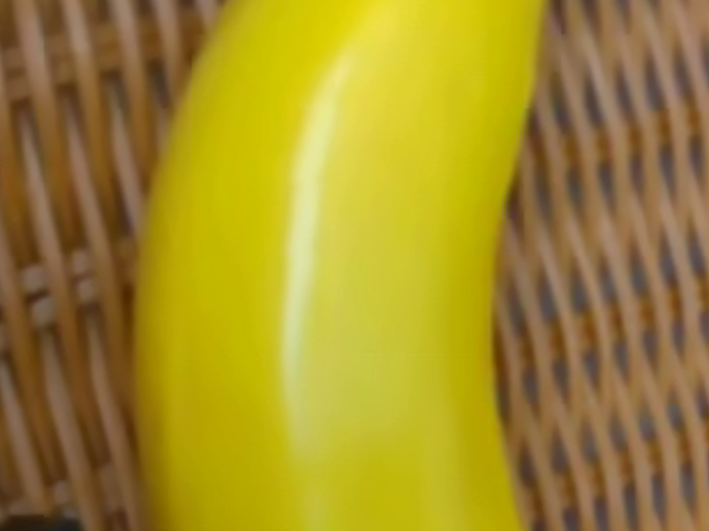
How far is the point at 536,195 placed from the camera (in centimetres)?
18.7

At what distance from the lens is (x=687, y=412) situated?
0.655ft

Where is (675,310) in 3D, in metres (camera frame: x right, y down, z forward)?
(0.047, 0.007, 0.199)

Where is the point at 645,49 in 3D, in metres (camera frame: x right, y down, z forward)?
(0.041, -0.030, 0.192)

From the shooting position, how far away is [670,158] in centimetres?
19.6

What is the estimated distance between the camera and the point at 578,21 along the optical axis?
0.187m

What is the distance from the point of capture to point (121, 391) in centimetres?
16.6

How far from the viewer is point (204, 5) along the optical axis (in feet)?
0.535

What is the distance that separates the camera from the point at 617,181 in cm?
19.1

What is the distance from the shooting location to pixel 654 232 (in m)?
0.195
